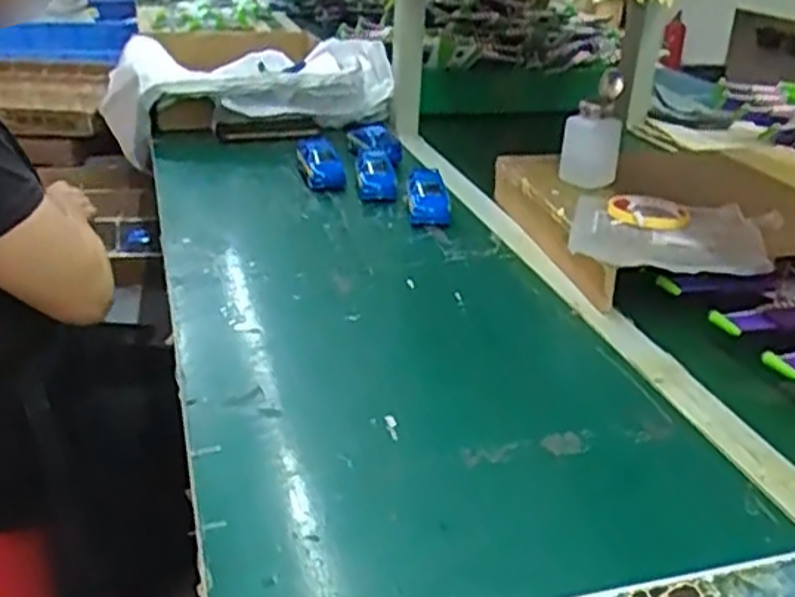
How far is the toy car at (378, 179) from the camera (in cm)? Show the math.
Edges: (376, 150), (376, 202)
True size ≈ 7.0 cm
Apparent size = 202 − 150 = 52 px
Focal length ≈ 850 px
Distance from the camera = focal length × true size ÷ apparent size = 850 × 7.0 ÷ 52 = 114.4 cm
